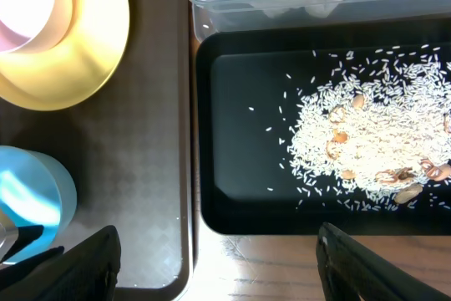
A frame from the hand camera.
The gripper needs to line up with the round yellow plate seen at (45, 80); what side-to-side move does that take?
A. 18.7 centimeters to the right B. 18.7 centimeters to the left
B. 18.7 centimeters to the left
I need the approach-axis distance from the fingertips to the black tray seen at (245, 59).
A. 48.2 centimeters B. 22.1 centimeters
B. 22.1 centimeters
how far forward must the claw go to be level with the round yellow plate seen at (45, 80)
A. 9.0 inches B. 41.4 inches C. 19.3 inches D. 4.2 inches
A. 9.0 inches
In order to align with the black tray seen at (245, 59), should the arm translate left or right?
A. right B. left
A. right
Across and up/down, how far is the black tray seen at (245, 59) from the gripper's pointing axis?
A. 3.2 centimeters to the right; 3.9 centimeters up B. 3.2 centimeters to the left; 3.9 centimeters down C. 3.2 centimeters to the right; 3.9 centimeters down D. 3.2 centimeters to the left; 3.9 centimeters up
A. 3.2 centimeters to the right; 3.9 centimeters up
